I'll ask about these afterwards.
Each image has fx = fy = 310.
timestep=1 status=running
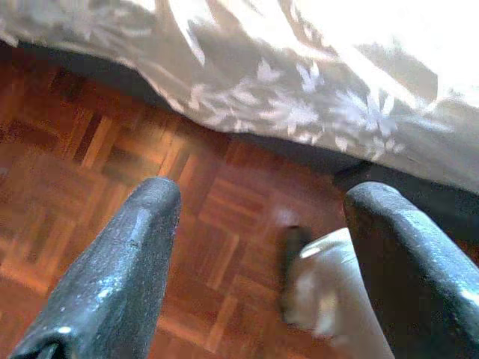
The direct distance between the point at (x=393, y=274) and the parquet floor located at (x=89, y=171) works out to seven hundred sixty-one millimetres.
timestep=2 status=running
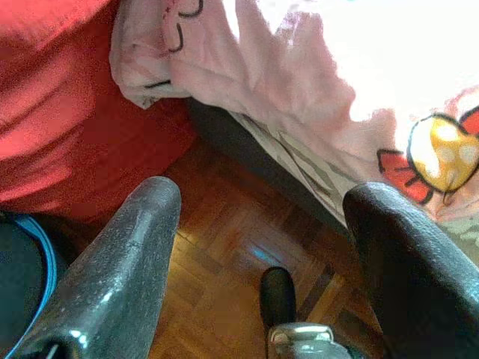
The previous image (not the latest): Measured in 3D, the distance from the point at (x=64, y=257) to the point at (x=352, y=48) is seven hundred forty-two millimetres.
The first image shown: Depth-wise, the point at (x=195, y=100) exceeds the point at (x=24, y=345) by three hundred forty-three millimetres.
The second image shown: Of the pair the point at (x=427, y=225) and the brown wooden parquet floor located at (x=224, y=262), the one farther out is the brown wooden parquet floor located at (x=224, y=262).
